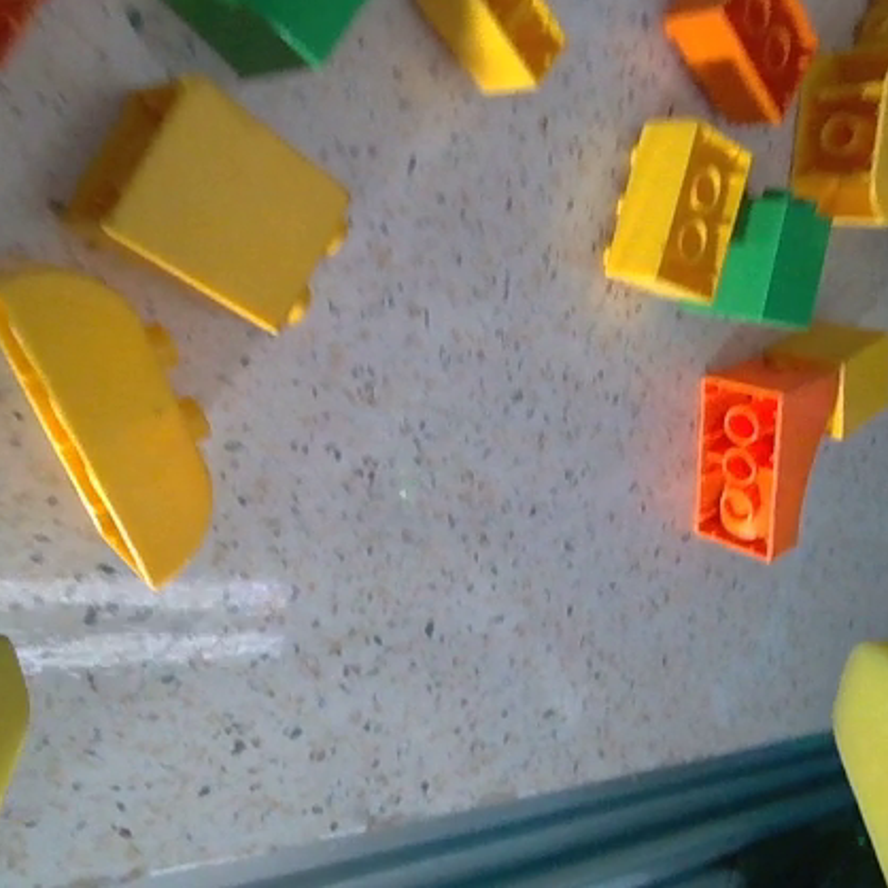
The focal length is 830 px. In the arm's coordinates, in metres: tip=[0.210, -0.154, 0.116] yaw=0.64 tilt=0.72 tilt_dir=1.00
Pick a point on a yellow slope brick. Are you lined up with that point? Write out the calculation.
Yellow slope brick: at (98, 421)
Spot straight below the gripper: (167, 489)
Error right in the image ≈ -0.011 m
Error up in the image ≈ 0.016 m
Image right, in the arm's axes = (cos(yaw), sin(yaw)) = (cos(0.64), sin(0.64)) = (0.802, 0.597)
Image up, in the arm's axes = (-sin(yaw), cos(yaw)) = (-0.597, 0.802)
Move = error right * image right + error up * image up = -0.011 * (0.802, 0.597) + 0.016 * (-0.597, 0.802) = (-0.018, 0.006) m
New position = tip + move = (0.210, -0.154) + (-0.018, 0.006) = (0.192, -0.148) m
Length of the move = sqrt((-0.018)^2 + 0.006^2) = 0.019 m
Lined up (within 0.02 m)? 0.019 < 0.02, so yes
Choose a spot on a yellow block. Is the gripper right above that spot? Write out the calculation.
Yellow block: at (215, 198)
Spot straight below the gripper: (167, 489)
Error right in the image ≈ 0.012 m
Error up in the image ≈ 0.052 m
Image right, in the arm's axes = (cos(yaw), sin(yaw)) = (cos(0.64), sin(0.64)) = (0.802, 0.597)
Image up, in the arm's axes = (-sin(yaw), cos(yaw)) = (-0.597, 0.802)
Move = error right * image right + error up * image up = 0.012 * (0.802, 0.597) + 0.052 * (-0.597, 0.802) = (-0.021, 0.049) m
New position = tip + move = (0.210, -0.154) + (-0.021, 0.049) = (0.189, -0.105) m
Length of the move = sqrt((-0.021)^2 + 0.049^2) = 0.053 m
Lined up (within 0.02 m)? 0.053 >= 0.02, so no
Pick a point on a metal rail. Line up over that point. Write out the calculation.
Metal rail: at (587, 814)
Spot straight below the gripper: (167, 489)
Error right in the image ≈ 0.162 m
Error up in the image ≈ -0.181 m
Image right, in the arm's axes = (cos(yaw), sin(yaw)) = (cos(0.64), sin(0.64)) = (0.802, 0.597)
Image up, in the arm's axes = (-sin(yaw), cos(yaw)) = (-0.597, 0.802)
Move = error right * image right + error up * image up = 0.162 * (0.802, 0.597) + (-0.181) * (-0.597, 0.802) = (0.238, -0.048) m
New position = tip + move = (0.210, -0.154) + (0.238, -0.048) = (0.448, -0.202) m
Length of the move = sqrt(0.238^2 + (-0.048)^2) = 0.243 m
Lined up already (within 0.02 m)? 0.243 >= 0.02, so no
